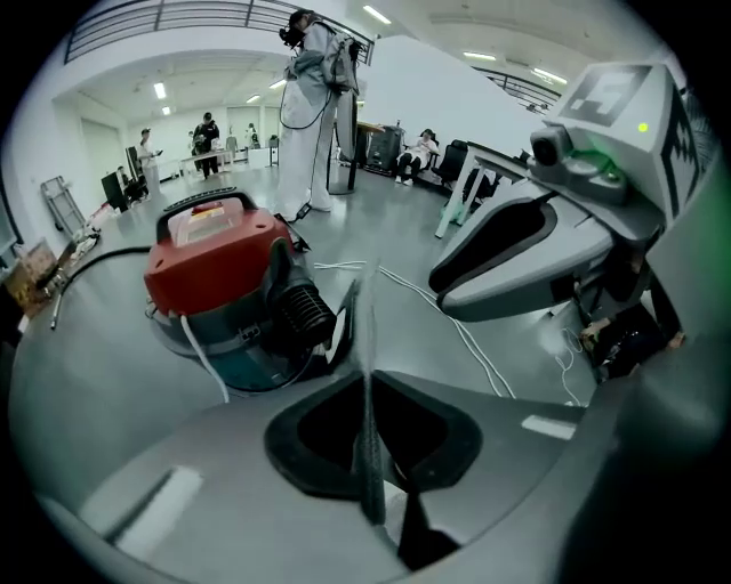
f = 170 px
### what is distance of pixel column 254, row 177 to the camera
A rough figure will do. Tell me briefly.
Looks like 2143 mm.

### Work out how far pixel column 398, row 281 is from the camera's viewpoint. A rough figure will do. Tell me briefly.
Its depth is about 821 mm.

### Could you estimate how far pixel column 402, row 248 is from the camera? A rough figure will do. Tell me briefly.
Close to 1070 mm.

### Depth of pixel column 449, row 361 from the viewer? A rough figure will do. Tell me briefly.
It's 557 mm away.

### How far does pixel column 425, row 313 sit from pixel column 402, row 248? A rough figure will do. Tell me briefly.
That's roughly 519 mm.

